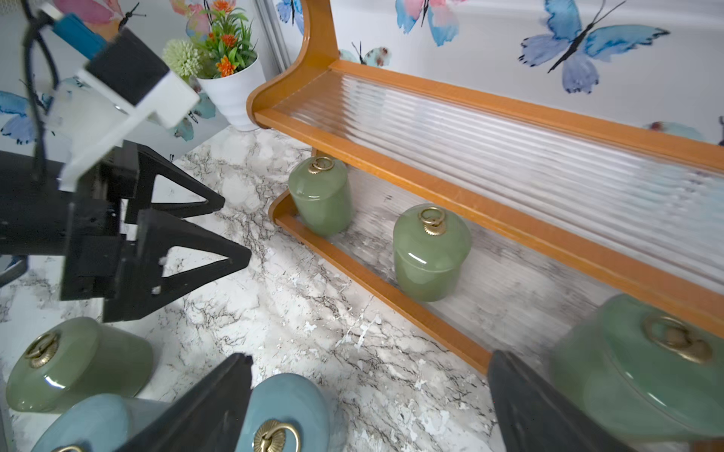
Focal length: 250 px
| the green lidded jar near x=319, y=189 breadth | 6.9 cm |
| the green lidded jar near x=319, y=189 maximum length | 9.8 cm |
